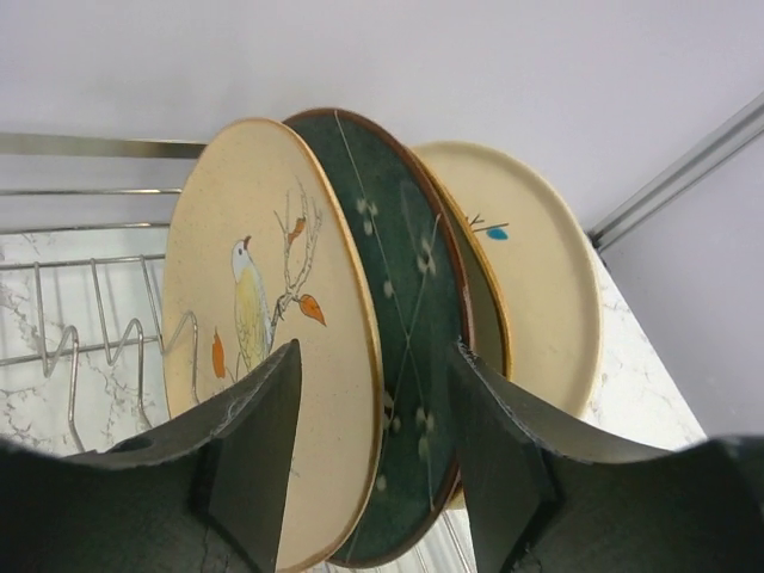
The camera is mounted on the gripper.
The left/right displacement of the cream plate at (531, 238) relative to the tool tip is 8 centimetres to the right.
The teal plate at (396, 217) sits 5 centimetres from the gripper's fingertips.
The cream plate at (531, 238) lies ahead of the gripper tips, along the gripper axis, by 9 centimetres.
